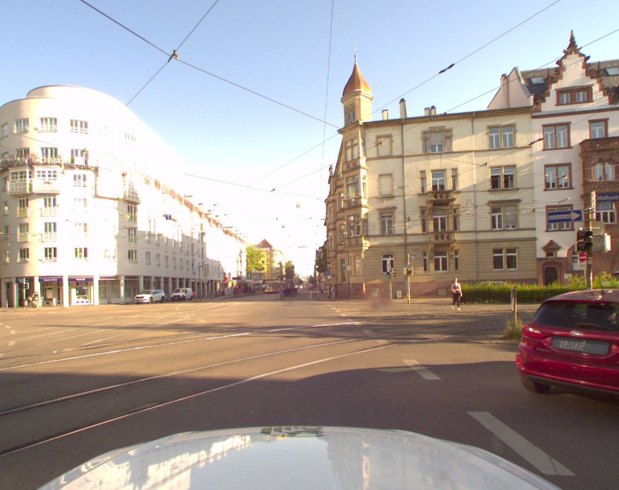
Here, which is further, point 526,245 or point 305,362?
point 526,245

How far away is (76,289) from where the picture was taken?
44009 mm

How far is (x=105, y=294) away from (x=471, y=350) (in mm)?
46843

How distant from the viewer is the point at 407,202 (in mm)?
39328

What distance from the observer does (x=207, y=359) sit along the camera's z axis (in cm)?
768

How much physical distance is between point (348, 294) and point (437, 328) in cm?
3179

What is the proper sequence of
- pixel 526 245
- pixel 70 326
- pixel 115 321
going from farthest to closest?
pixel 526 245 → pixel 115 321 → pixel 70 326

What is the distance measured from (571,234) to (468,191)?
387 inches

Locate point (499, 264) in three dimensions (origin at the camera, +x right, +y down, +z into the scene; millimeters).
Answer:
(20557, 2290, 43049)

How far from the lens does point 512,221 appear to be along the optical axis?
38.2m

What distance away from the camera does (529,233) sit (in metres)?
37.8

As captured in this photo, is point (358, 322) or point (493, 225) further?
point (493, 225)

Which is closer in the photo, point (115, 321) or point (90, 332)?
point (90, 332)

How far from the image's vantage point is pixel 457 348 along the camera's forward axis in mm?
8693

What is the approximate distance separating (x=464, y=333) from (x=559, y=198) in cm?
3303

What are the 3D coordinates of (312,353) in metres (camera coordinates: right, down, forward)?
(0.03, 2.39, 8.31)

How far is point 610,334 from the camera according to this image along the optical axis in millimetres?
4293

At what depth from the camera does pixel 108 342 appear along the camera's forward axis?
1070 cm

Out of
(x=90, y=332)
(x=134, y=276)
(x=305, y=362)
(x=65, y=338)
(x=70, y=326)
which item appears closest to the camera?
(x=305, y=362)

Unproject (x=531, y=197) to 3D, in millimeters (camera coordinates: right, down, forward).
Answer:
(20802, -4238, 38080)

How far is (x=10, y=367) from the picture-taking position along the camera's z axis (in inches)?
286

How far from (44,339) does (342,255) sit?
36978 millimetres

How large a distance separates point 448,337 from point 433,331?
118 centimetres
